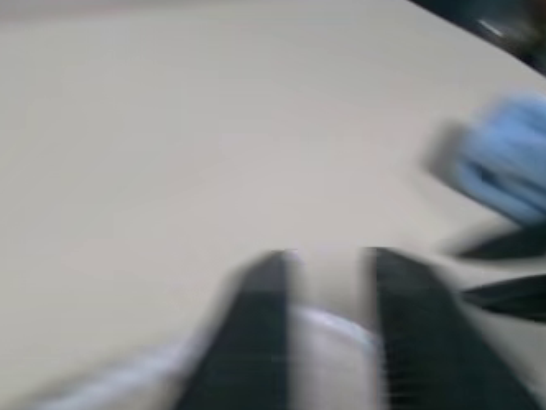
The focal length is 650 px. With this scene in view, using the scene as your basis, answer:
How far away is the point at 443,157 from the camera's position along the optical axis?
0.470m

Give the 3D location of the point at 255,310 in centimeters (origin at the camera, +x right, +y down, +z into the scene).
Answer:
(-0.2, 1.3, 7.8)

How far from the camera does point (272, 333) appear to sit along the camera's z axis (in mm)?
73

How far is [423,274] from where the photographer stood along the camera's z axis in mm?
89

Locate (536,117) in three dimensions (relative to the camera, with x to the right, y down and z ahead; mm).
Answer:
(188, -62, 464)

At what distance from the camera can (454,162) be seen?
436 millimetres

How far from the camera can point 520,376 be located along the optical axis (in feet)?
0.229

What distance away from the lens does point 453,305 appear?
0.080m

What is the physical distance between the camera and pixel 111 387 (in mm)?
225

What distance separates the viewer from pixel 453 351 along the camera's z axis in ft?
0.231

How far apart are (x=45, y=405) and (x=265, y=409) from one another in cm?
17.3

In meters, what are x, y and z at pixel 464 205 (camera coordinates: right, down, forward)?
(0.124, 0.000, 0.423)

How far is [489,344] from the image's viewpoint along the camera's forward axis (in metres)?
0.073
